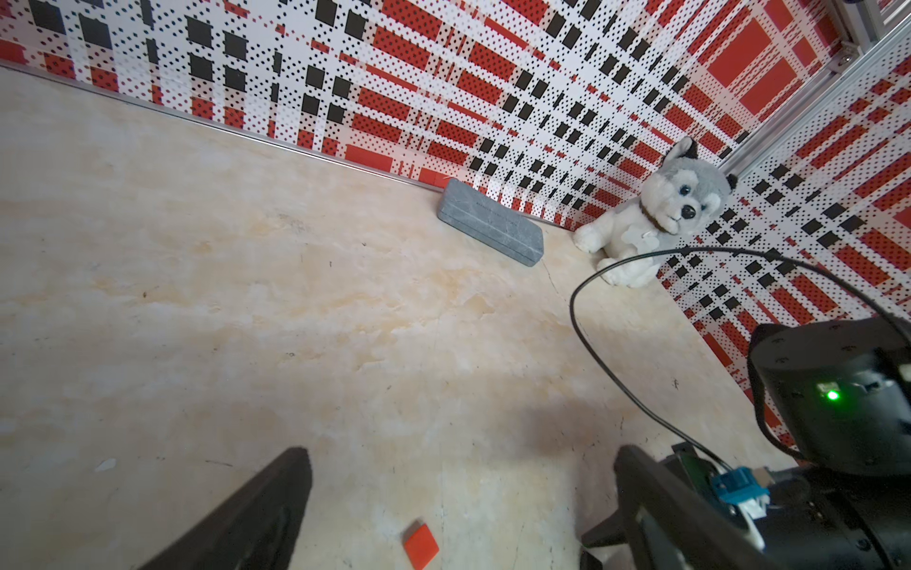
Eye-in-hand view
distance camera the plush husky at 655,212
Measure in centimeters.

50.4 cm

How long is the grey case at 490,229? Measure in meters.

0.162 m

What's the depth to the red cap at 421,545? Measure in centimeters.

20.2 cm

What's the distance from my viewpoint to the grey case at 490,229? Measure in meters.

0.440 m

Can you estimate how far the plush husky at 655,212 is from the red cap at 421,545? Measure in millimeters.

518 mm

